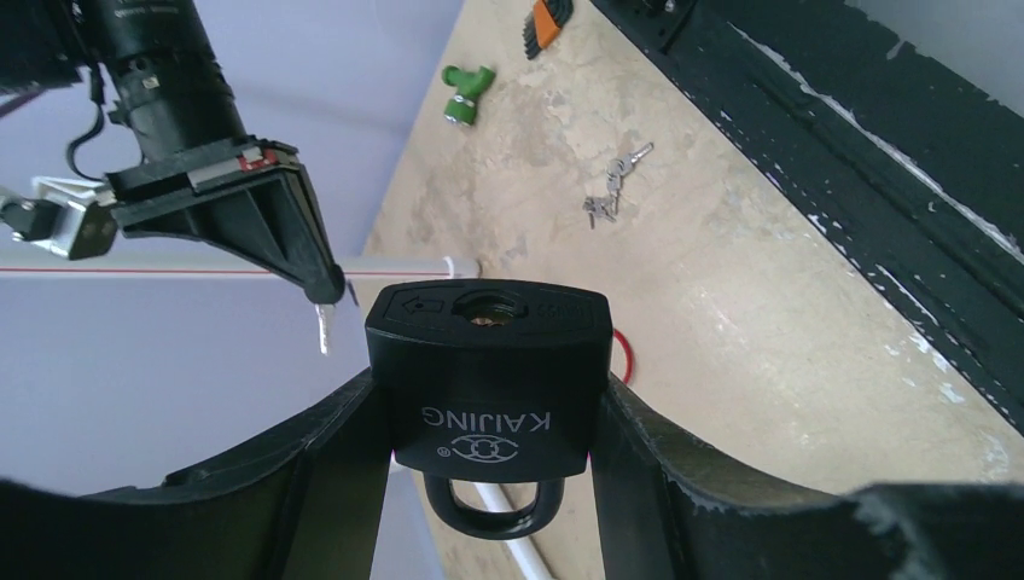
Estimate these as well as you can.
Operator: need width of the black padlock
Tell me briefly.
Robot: The width of the black padlock is 0.049 metres.
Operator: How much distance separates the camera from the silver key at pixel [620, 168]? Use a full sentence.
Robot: Along the camera's viewing axis, the silver key at pixel [620, 168] is 0.500 metres out.
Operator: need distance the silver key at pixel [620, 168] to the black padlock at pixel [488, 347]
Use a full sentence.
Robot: As the crow flies, the silver key at pixel [620, 168] to the black padlock at pixel [488, 347] is 0.424 metres.
